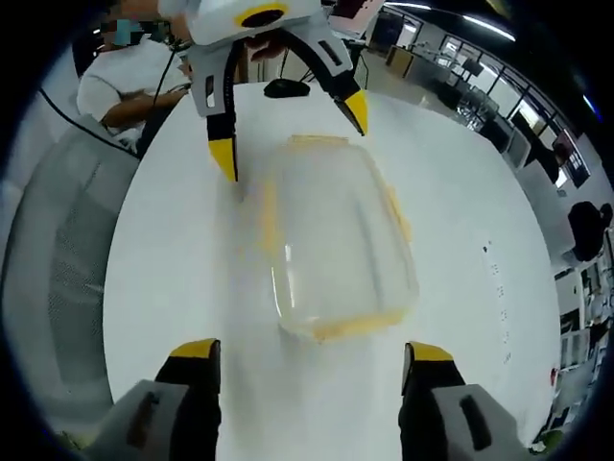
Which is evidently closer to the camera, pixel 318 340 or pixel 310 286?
pixel 318 340

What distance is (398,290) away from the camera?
0.681 feet

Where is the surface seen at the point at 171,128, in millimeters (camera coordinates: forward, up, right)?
(286, 236, -276)

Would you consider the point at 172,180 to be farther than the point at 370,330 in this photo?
Yes

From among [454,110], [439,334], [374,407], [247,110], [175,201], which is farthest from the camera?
[454,110]

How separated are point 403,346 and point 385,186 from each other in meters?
0.212

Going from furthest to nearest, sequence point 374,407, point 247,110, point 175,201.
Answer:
point 247,110 > point 175,201 > point 374,407

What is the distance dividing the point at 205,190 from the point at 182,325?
16.6 cm

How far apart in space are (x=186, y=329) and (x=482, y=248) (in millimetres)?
439

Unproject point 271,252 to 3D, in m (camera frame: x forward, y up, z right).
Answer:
(0.209, -0.007, -0.038)

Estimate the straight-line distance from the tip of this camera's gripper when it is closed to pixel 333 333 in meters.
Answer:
0.063

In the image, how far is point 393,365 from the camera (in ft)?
0.566

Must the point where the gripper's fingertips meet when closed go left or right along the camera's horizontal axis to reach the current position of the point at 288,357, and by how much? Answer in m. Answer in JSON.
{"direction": "left", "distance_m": 0.030}

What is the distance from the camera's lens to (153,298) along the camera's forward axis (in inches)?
6.66

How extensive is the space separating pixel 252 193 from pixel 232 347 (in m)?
0.175

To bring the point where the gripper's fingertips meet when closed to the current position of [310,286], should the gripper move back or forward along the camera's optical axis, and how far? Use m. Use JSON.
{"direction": "forward", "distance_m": 0.071}

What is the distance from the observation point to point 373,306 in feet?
0.647

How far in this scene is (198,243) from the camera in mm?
202

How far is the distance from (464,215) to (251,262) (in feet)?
1.146

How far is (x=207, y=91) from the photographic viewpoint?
10.8 cm

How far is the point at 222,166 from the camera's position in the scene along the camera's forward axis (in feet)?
0.519

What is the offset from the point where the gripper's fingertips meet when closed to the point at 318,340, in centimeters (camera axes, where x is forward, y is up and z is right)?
(5.1, -3.5, -0.1)

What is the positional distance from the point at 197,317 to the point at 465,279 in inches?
13.54

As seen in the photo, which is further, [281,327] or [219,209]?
[219,209]

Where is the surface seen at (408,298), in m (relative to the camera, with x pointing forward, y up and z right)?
(0.205, -0.060, 0.114)

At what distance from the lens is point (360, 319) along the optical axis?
0.190 metres

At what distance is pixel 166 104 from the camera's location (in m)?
0.479
